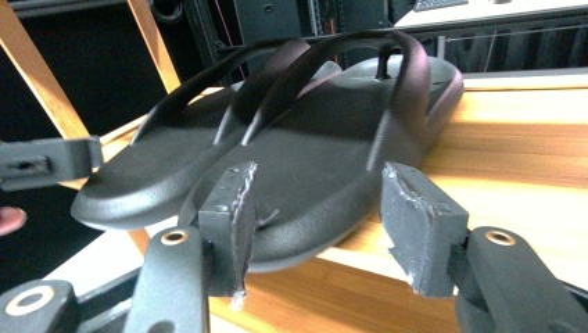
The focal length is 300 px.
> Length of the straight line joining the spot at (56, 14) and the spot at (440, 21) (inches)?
49.7 in
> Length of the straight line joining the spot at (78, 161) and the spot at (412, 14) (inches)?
56.9 in
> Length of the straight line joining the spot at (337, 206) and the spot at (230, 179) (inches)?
2.3 in
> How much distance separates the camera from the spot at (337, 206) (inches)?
5.2 in
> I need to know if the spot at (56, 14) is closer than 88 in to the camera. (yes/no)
Yes
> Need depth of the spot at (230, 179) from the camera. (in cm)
8.7 cm
